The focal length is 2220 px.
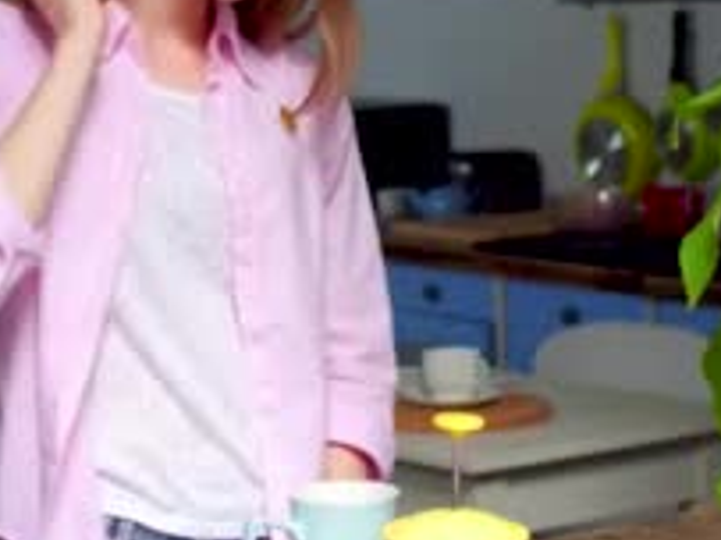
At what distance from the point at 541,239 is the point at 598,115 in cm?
54

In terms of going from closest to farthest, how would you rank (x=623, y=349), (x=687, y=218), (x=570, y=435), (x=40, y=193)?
1. (x=40, y=193)
2. (x=570, y=435)
3. (x=623, y=349)
4. (x=687, y=218)

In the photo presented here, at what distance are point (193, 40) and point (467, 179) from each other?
10.6ft

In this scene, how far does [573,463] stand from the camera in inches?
108

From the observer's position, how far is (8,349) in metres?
1.97

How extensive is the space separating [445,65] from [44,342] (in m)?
3.98

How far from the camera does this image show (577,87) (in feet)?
17.6

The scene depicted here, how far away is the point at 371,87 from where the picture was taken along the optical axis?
6.16m

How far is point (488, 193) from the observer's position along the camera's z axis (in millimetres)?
5271

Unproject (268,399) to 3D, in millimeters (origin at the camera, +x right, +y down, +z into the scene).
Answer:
(-83, 117, 2025)

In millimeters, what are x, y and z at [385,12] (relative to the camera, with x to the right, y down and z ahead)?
(67, -701, 6019)

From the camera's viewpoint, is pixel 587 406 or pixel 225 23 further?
pixel 587 406

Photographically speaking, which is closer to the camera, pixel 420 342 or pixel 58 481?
pixel 58 481

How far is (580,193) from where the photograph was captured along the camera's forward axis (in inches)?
200

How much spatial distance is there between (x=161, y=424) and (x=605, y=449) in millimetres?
893

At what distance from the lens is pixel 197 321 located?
2.01 m

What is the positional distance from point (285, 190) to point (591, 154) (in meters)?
3.16

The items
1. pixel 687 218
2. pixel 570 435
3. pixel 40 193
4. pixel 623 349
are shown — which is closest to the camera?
pixel 40 193

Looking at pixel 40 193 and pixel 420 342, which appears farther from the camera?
pixel 420 342

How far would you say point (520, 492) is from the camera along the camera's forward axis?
8.87 ft

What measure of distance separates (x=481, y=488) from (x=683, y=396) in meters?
0.62

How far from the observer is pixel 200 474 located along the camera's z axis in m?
1.98

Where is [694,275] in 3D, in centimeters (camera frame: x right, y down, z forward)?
(18, 0, 121)
